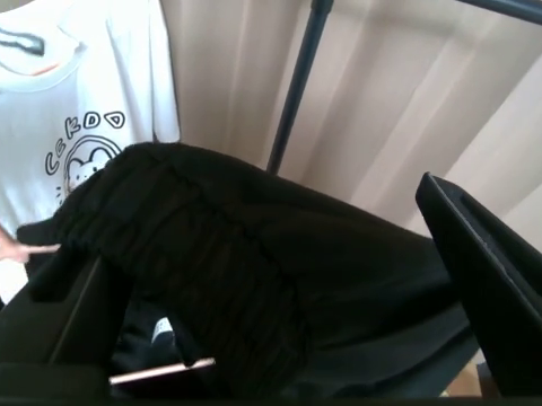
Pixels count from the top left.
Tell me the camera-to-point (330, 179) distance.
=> 880 millimeters
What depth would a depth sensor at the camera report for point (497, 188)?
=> 791 millimeters
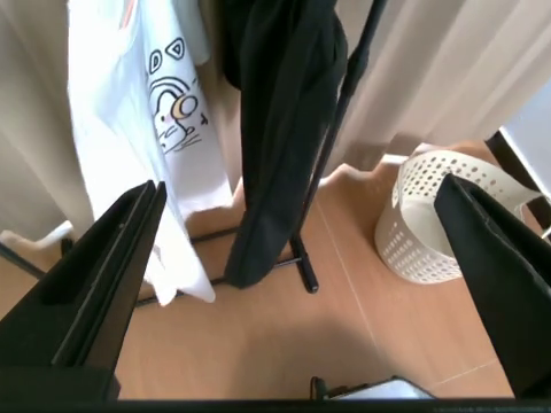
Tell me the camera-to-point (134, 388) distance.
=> 1097 millimeters
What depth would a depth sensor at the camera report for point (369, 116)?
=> 1135 millimeters
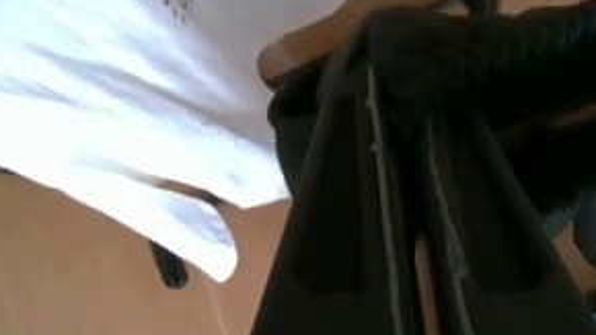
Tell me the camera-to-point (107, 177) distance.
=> 422 millimeters
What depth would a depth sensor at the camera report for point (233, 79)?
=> 682 millimeters
